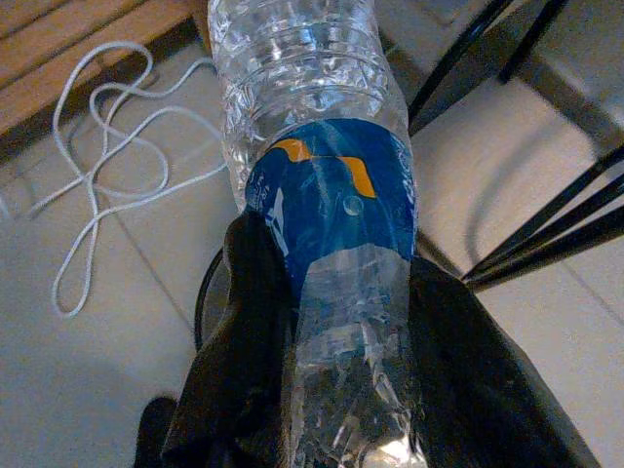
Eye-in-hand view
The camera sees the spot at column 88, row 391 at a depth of 622 millimetres.
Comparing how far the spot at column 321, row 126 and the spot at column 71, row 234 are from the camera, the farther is the spot at column 71, row 234.
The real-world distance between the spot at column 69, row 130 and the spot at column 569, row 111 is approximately 876 millimetres.
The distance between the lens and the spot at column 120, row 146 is 718 millimetres.
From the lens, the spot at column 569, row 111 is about 638 millimetres away.
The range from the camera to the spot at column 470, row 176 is 610 millimetres.
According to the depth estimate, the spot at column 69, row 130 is 731 millimetres from the camera.
